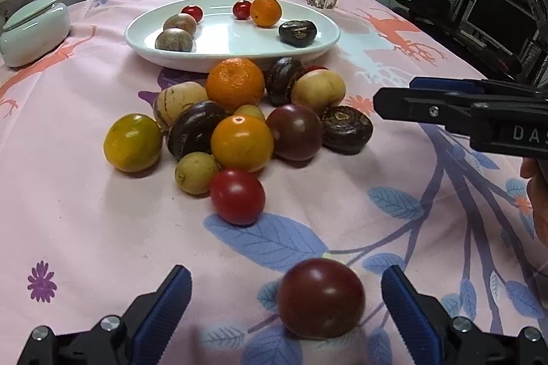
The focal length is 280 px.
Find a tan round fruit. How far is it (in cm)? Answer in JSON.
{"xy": [319, 89], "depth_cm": 19.3}
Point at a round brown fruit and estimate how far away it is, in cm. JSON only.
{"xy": [321, 295], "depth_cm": 10.8}
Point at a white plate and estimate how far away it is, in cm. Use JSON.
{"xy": [222, 37], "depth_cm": 29.6}
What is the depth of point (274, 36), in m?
0.310
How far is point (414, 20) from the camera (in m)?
1.074
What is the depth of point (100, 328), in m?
0.064
